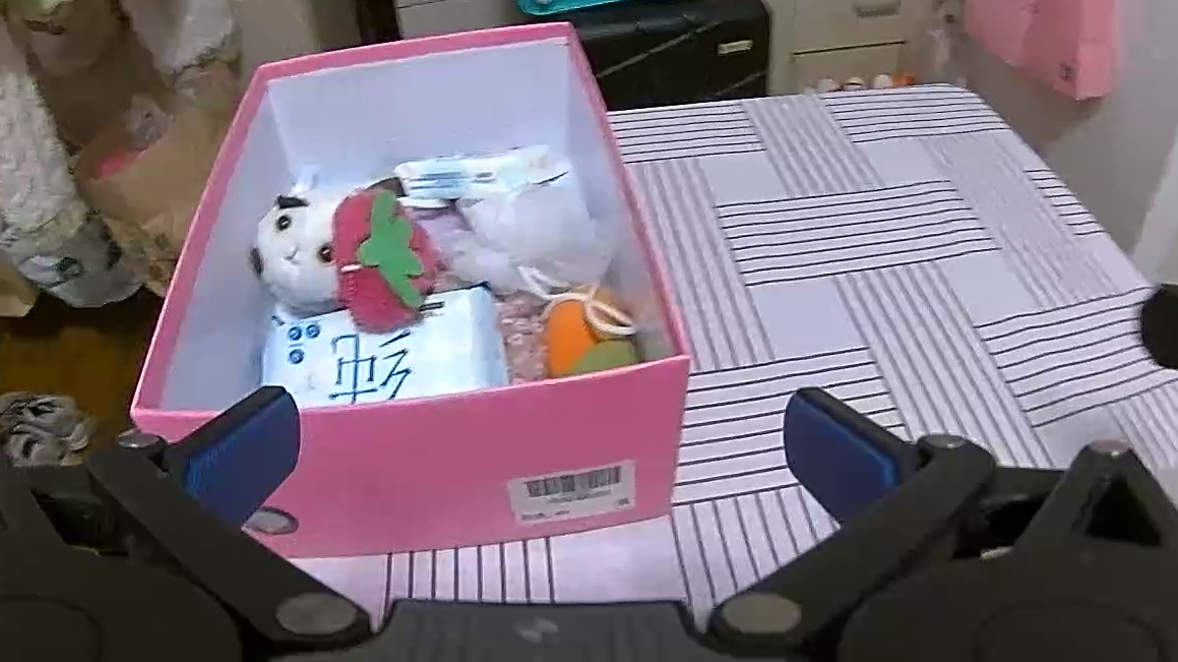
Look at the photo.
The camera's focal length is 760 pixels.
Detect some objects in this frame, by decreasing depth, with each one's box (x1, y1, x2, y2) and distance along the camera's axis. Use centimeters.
brown paper bag: [74, 65, 238, 296]; 104.0 cm
white wipes package: [394, 145, 569, 207]; 42.8 cm
white panda plush toy: [250, 193, 343, 315]; 38.5 cm
white wipes package: [262, 288, 507, 408]; 36.4 cm
orange plush toy: [545, 291, 638, 378]; 36.0 cm
red strawberry plush toy: [332, 187, 439, 333]; 35.2 cm
pink box: [132, 23, 690, 557]; 26.9 cm

